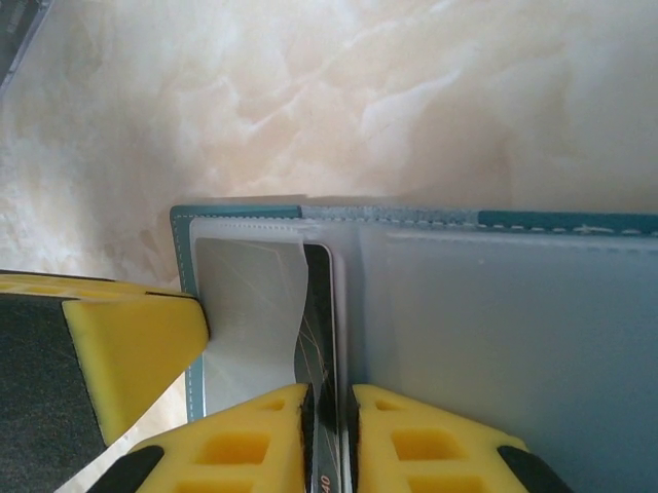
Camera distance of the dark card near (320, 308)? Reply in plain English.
The range from the camera to the dark card near (320, 308) is 9.0 cm.
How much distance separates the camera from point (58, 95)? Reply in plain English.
Point (58, 95) lies at roughly 18.0 cm from the camera.
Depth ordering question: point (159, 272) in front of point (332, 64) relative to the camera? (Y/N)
N
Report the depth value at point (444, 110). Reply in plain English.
The z-distance from the camera to point (444, 110) is 7.3 cm.
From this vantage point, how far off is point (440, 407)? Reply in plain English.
Point (440, 407) has a depth from the camera of 7.8 cm.
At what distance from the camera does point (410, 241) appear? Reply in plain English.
The distance between the lens and point (410, 241) is 7.6 cm.
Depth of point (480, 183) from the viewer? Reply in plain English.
The image puts point (480, 183) at a depth of 7.2 cm.
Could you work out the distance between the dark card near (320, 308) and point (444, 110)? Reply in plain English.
The dark card near (320, 308) and point (444, 110) are 4.8 cm apart.
